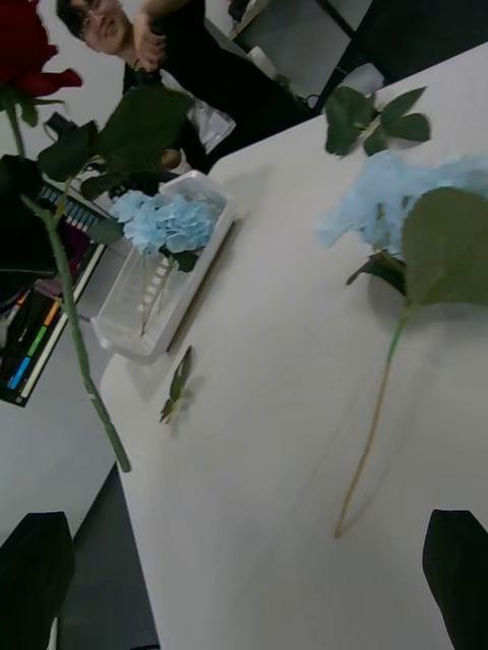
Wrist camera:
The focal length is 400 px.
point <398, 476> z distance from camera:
29 centimetres
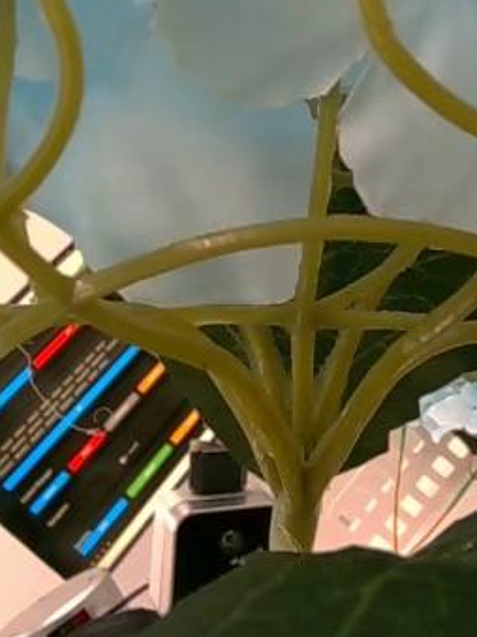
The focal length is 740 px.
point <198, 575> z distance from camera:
25 centimetres
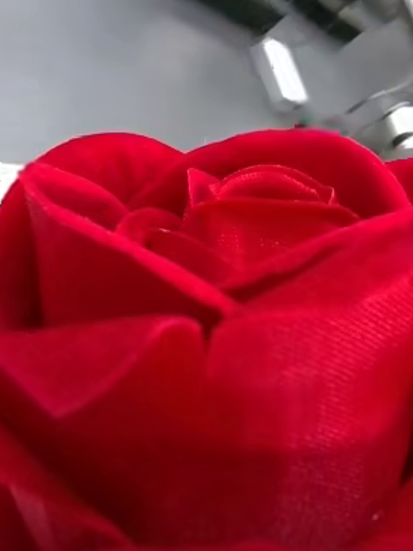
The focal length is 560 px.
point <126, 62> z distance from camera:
206 centimetres
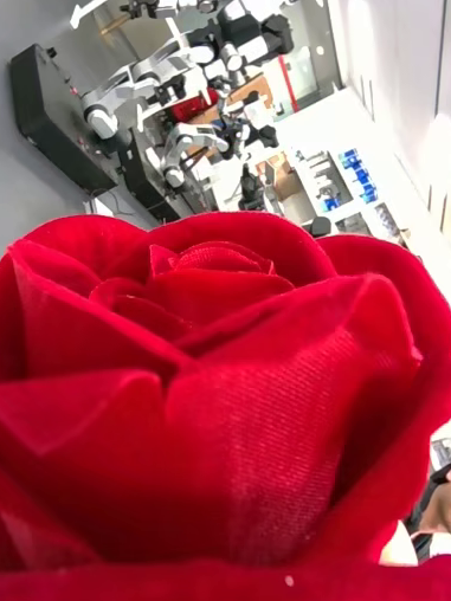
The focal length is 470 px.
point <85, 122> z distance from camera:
272 centimetres
